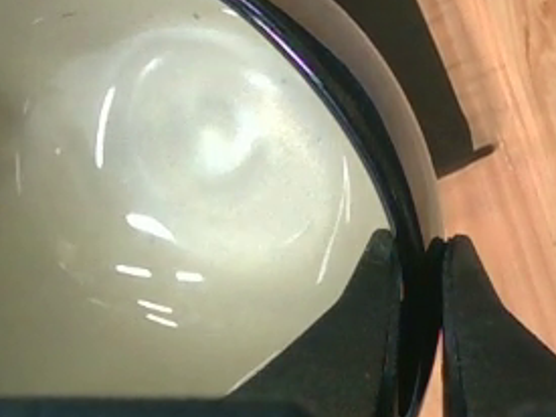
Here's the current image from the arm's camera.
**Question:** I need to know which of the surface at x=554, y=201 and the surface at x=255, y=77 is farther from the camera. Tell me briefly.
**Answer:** The surface at x=554, y=201 is the farther one.

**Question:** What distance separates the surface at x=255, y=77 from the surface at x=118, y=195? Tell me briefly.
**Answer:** 4.5 cm or so.

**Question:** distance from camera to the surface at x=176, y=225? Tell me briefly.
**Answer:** It's roughly 19.5 cm from the lens.

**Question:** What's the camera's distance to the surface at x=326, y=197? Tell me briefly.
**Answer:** About 17.2 cm.

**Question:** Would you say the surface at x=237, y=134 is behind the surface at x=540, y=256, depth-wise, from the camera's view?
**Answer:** No

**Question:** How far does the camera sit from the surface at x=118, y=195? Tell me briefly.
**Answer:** The camera is 19.6 cm from the surface at x=118, y=195.

